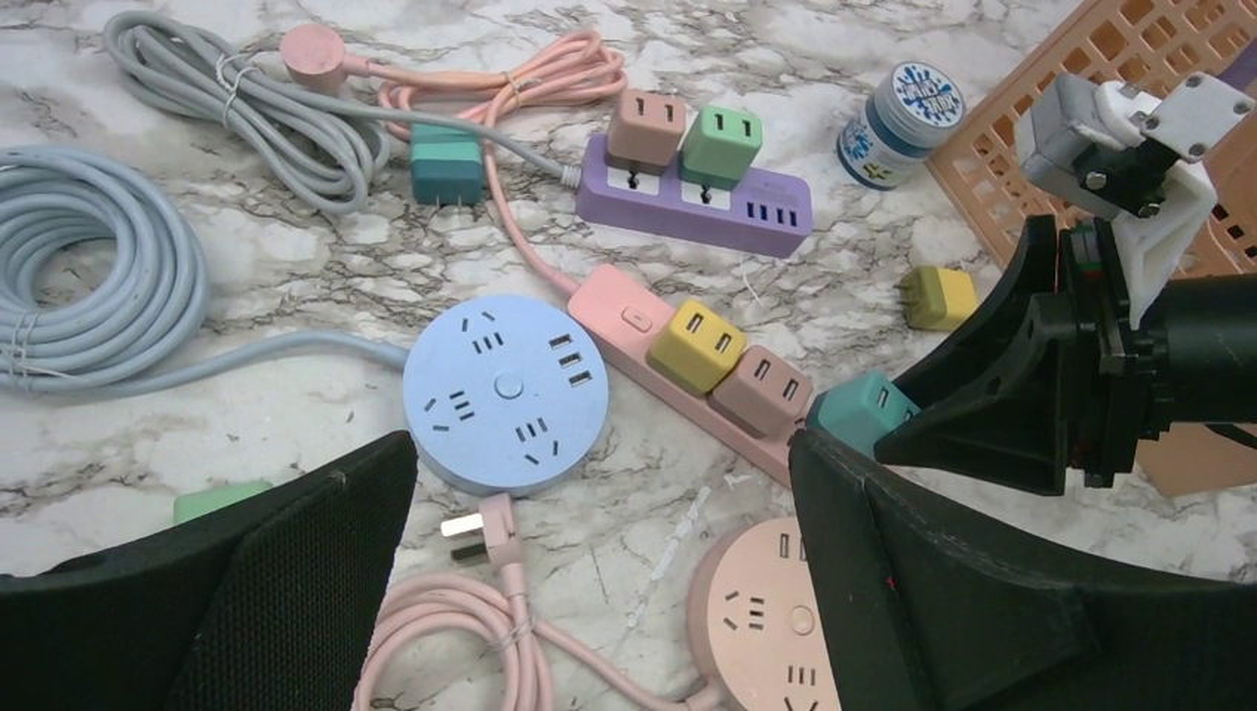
Would lifting the small blue-lidded jar near (x=909, y=117) straight up in the picture leave it on the left side of the image? -> no
To push the small blue-lidded jar near (x=909, y=117) away from the pink plug near (x=320, y=65), which side of the small blue-lidded jar near (x=909, y=117) does my hand go on, left or right, from the camera's view? -> left
